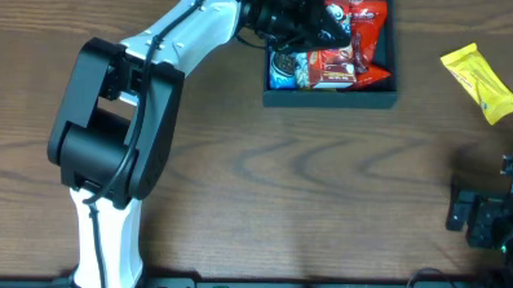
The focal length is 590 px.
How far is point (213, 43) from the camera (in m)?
0.65
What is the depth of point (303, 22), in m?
0.78
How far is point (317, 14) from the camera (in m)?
0.81
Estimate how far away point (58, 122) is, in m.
0.52
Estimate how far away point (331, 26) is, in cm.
84.1
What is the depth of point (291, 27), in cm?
79.4
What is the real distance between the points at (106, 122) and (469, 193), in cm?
44.0
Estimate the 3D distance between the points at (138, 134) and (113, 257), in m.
0.18
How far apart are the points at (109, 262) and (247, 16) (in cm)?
31.1
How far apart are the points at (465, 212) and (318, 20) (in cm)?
31.4
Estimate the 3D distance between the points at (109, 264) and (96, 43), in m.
0.25
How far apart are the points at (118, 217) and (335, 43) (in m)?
0.40
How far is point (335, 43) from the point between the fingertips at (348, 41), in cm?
3.0
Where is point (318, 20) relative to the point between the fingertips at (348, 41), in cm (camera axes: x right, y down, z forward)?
-4.6, -2.8, -4.2
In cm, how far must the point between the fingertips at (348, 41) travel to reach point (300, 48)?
8.2
